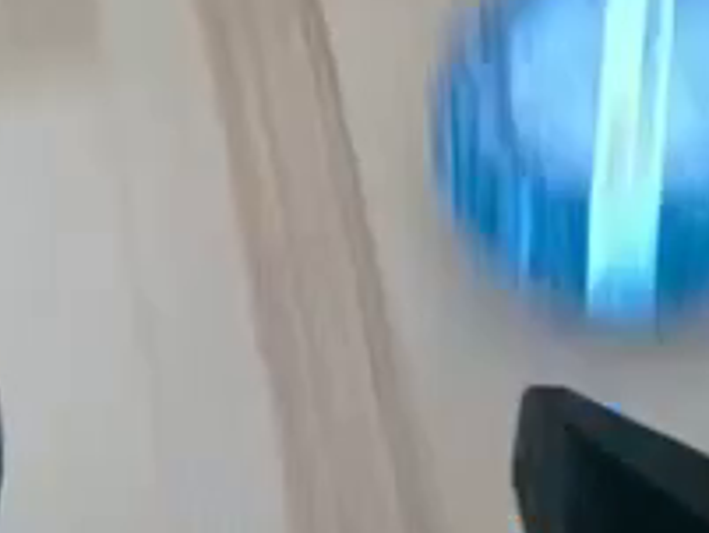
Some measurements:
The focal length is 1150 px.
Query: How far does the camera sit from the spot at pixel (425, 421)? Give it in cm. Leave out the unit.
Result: 20.3
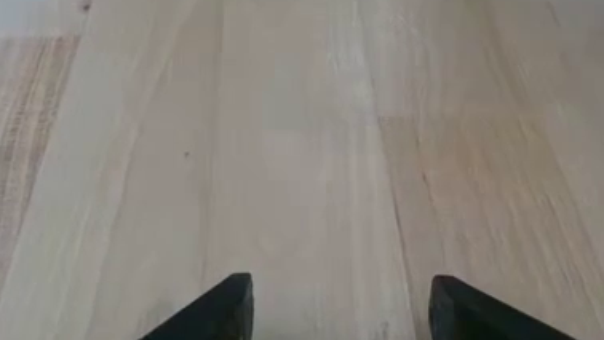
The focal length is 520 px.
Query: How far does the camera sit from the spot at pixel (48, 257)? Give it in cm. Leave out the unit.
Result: 12.4
